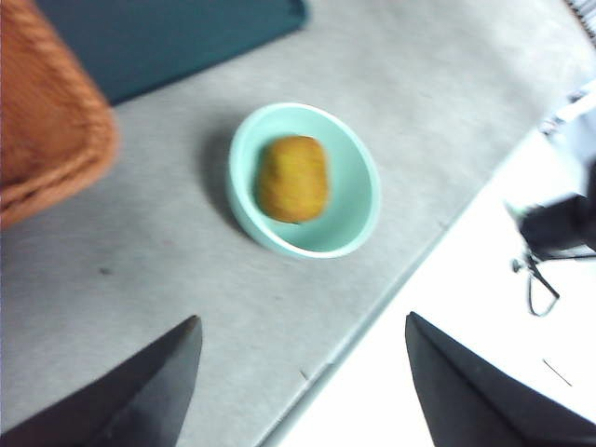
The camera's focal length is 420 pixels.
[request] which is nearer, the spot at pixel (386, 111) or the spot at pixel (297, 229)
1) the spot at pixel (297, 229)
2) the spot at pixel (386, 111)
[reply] 1) the spot at pixel (297, 229)
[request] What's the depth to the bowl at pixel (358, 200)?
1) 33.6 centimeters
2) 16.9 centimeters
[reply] 1) 33.6 centimeters
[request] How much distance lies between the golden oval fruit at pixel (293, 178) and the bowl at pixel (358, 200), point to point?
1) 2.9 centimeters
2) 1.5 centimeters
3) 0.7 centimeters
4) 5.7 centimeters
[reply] 4) 5.7 centimeters
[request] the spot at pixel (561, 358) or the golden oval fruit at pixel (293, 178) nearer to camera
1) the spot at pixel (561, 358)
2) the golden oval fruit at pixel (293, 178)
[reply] 2) the golden oval fruit at pixel (293, 178)
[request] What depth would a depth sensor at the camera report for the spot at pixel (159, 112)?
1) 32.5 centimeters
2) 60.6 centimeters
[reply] 1) 32.5 centimeters
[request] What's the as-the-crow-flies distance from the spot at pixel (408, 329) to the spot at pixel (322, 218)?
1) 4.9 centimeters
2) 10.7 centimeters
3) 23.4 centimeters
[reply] 3) 23.4 centimeters
